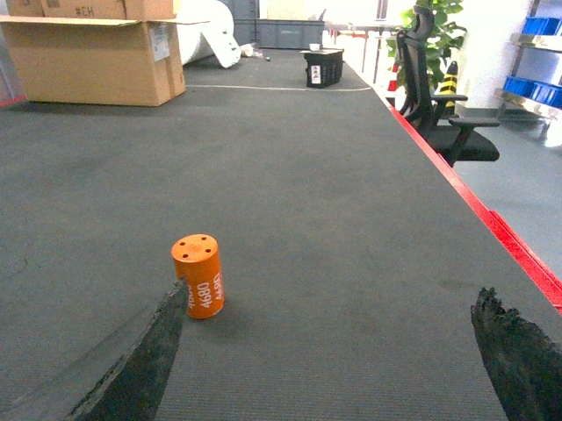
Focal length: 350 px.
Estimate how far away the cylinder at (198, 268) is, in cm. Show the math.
Physical size ≈ 8.8 cm
Edge pixels: (191, 235), (210, 316)
Apparent size = √((210 − 191)² + (316 − 235)²) = 83 px
Distance from the camera = focal length × physical size ÷ apparent size = 350 × 8.8 ÷ 83 = 37.1 cm
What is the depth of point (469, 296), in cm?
40.9
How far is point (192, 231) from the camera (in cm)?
51.4
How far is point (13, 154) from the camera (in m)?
0.772
